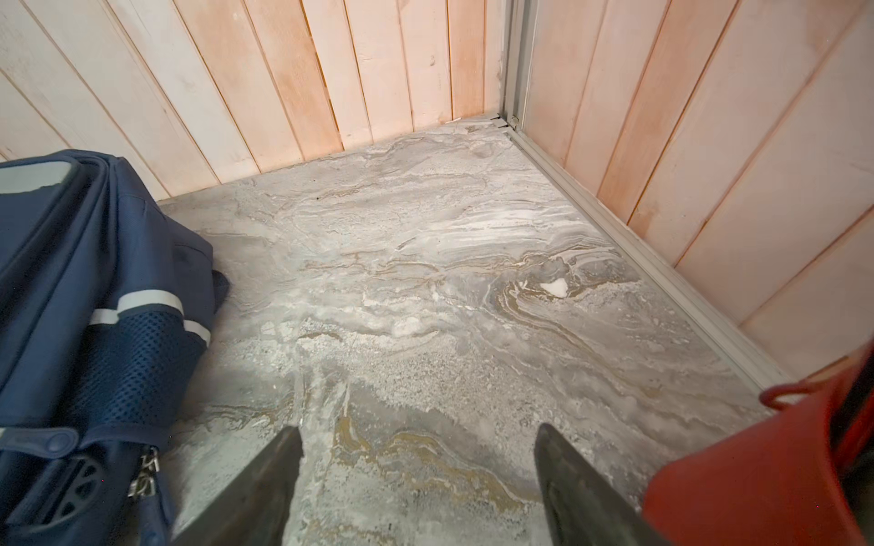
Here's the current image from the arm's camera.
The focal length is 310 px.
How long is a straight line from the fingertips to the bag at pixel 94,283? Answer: 10 inches.
